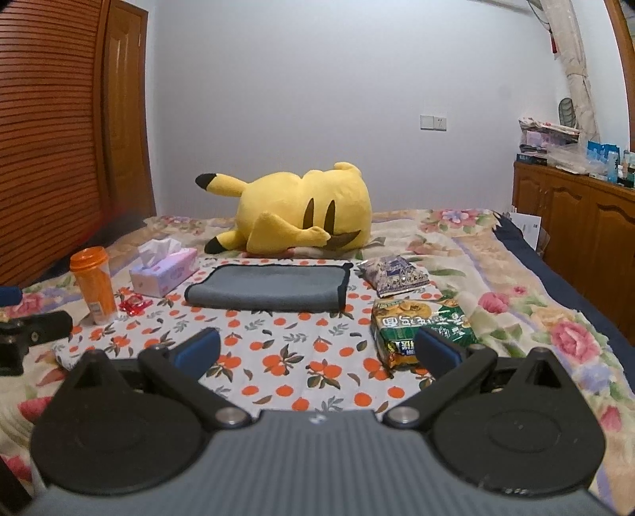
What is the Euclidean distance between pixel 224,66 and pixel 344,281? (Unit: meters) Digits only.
1.8

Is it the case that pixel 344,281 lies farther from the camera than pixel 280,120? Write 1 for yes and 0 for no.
0

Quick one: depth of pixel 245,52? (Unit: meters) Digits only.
1.5

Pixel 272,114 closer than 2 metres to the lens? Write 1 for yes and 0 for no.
1

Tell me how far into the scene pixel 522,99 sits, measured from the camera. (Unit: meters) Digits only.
1.4

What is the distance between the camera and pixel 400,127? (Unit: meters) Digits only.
1.6

